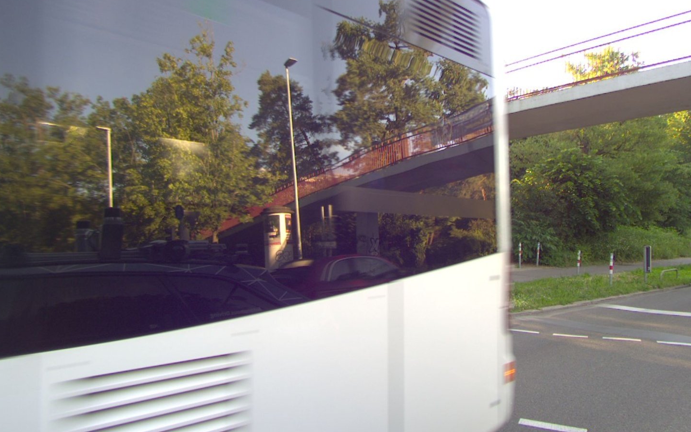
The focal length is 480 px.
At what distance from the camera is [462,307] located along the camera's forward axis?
8.62 metres

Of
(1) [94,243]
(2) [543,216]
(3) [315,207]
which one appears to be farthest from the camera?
(2) [543,216]

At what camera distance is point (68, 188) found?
1.27 m

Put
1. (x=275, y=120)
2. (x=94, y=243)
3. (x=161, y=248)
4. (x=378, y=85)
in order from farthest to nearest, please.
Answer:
(x=378, y=85) > (x=275, y=120) > (x=161, y=248) > (x=94, y=243)

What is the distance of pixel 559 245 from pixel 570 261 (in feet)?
4.03

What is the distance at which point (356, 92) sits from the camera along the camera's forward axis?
80.8 inches

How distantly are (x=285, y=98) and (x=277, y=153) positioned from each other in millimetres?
195

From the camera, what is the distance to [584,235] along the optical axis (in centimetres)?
2096

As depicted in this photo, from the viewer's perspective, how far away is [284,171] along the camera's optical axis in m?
1.79

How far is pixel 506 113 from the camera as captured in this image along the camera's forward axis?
9.55 ft

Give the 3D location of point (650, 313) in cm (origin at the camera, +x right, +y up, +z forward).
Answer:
(575, -178, 888)

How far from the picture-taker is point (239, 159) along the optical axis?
65.0 inches

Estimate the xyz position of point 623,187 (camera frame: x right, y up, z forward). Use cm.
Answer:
(1225, 121, 2098)

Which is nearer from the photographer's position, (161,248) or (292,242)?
(161,248)

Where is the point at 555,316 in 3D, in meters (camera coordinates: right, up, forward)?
(3.83, -1.77, 8.61)

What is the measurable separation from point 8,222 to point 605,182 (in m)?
23.3

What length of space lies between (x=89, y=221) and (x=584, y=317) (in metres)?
8.89

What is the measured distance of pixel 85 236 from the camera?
136 centimetres

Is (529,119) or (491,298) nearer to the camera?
(529,119)

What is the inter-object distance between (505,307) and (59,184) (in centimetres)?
885

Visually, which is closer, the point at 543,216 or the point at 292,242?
the point at 292,242

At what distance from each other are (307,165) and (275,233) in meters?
0.36

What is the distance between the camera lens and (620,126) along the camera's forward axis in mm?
23140
